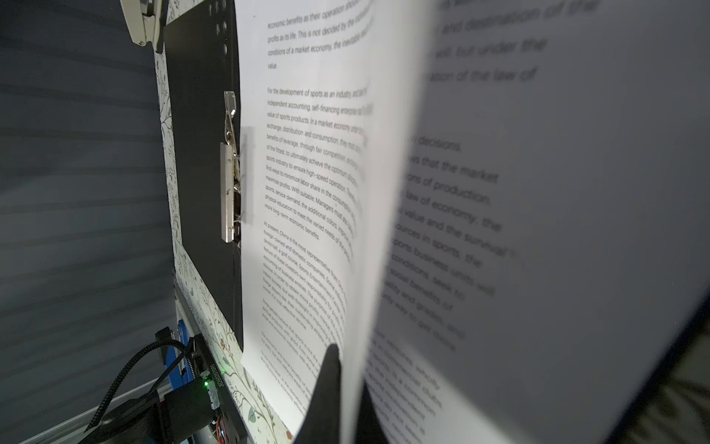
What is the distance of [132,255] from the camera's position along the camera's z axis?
1.705ft

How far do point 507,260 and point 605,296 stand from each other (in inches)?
0.82

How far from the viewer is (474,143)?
7.5 cm

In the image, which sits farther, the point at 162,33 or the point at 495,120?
the point at 162,33

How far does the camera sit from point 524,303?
0.07 meters

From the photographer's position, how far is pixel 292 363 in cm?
18.5

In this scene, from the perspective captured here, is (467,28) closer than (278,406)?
Yes

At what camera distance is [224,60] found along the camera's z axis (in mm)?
206

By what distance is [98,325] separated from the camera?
1.687 ft

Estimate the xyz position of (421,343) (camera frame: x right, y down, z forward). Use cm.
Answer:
(3.2, 4.8, 10.0)

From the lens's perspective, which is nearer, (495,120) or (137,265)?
(495,120)

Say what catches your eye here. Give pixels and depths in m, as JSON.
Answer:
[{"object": "top sheet", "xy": [538, 192], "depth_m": 0.066}]

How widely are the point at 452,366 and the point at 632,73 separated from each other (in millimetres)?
92

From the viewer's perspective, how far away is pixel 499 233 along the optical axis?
74mm

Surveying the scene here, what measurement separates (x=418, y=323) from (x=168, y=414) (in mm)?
402

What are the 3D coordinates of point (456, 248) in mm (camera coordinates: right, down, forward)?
(39, 10, 84)

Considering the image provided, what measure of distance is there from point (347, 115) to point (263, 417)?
0.29 m

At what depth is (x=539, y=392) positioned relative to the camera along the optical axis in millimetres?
72
